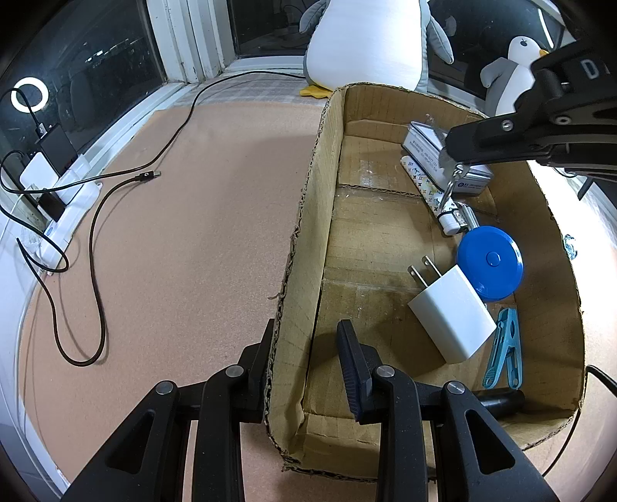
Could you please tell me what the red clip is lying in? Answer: The clip is blue; it's in a cardboard box.
The white charger at (x=451, y=313) — depth? Roughly is fine. Answer: 11 centimeters.
I need the actual distance from the surface at (x=242, y=331) to the blue clip at (x=503, y=348), not the on-screen one. Roughly is fine. Answer: 17 centimeters.
depth of the blue round case at (x=490, y=263)
Roughly is fine. Answer: 12 centimeters.
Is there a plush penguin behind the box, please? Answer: Yes, there is.
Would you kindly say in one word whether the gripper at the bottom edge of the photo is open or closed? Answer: Open
